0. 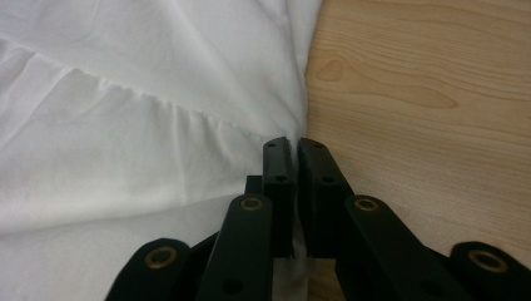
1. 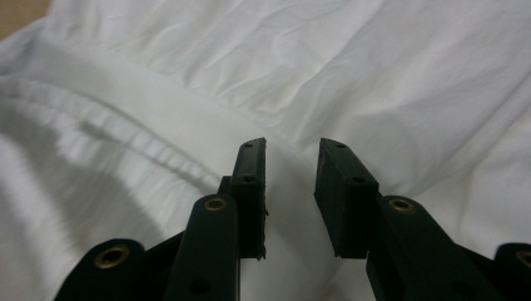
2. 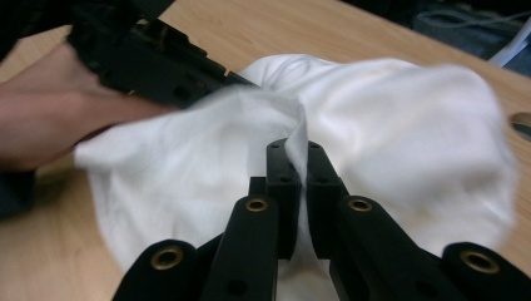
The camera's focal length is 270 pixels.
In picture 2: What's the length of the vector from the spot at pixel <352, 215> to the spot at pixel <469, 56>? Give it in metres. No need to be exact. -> 0.40 m.
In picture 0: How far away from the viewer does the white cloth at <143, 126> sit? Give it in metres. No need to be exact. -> 0.13 m.
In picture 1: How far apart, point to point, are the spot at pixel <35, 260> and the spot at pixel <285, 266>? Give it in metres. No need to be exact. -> 0.15 m.
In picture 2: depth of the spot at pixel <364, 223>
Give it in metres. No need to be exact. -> 0.07 m.
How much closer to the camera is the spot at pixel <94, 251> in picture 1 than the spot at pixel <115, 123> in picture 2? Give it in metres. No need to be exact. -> 0.11 m.
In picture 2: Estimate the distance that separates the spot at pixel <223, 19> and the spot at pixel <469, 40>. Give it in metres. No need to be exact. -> 1.75 m.
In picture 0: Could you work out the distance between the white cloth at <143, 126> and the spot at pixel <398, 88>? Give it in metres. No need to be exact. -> 0.12 m.
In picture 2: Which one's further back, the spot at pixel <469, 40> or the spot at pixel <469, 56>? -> The spot at pixel <469, 40>.
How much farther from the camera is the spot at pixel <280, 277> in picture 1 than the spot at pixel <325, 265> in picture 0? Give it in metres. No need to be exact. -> 0.05 m.
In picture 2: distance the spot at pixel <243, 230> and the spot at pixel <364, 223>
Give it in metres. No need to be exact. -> 0.03 m.
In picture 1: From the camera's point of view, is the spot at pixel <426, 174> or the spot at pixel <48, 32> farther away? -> The spot at pixel <48, 32>.
